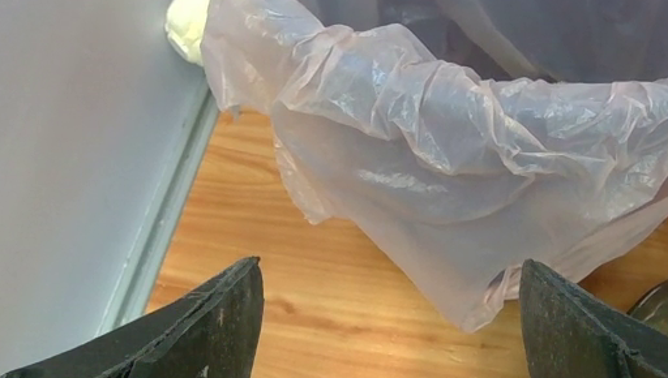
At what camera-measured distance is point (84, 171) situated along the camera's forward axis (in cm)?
46.6

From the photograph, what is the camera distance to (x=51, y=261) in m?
0.444

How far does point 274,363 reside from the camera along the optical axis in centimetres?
41.7

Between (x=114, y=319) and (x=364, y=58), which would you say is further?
(x=114, y=319)

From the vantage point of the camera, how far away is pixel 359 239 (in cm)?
45.4

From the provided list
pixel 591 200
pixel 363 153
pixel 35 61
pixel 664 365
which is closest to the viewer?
pixel 664 365

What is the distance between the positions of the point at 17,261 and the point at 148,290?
0.102 metres

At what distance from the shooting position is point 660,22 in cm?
31.7

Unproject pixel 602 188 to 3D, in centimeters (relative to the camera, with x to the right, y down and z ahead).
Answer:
(7.8, 0.0, 15.7)

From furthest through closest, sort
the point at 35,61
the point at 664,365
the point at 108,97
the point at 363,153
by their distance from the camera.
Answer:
1. the point at 108,97
2. the point at 35,61
3. the point at 363,153
4. the point at 664,365

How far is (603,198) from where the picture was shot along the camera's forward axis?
0.523ft

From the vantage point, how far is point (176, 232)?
1.602 feet

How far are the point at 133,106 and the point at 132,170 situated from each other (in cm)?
5.6

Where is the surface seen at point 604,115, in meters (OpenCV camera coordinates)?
(0.075, -0.021, 0.150)

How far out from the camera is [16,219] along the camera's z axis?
41.0cm

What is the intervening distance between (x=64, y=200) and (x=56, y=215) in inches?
0.53

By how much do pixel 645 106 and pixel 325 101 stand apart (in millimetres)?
92

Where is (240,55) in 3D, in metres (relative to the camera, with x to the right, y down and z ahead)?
(-0.030, -0.044, 0.192)

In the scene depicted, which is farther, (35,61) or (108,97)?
(108,97)

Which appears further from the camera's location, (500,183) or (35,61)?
(35,61)

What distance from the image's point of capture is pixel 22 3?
393 mm

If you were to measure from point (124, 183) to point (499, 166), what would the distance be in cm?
42.3

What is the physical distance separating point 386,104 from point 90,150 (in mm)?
367
